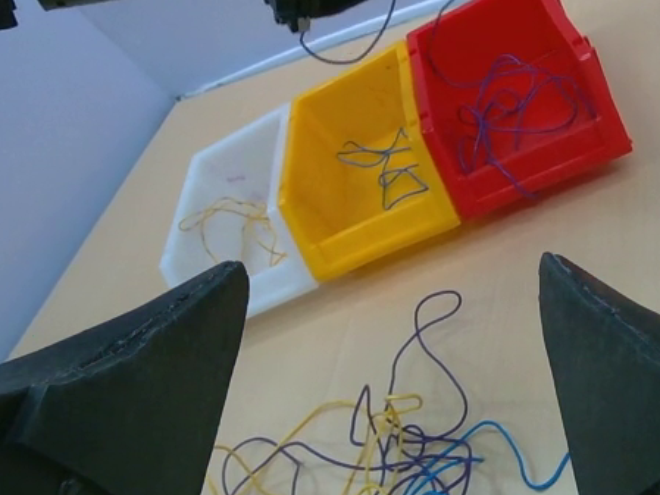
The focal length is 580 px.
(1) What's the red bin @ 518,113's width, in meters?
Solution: 0.120 m
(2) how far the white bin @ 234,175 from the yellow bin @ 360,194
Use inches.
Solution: 5.6 in
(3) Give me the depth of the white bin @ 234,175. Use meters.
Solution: 0.569 m
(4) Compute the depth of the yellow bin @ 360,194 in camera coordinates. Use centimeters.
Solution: 51.1 cm
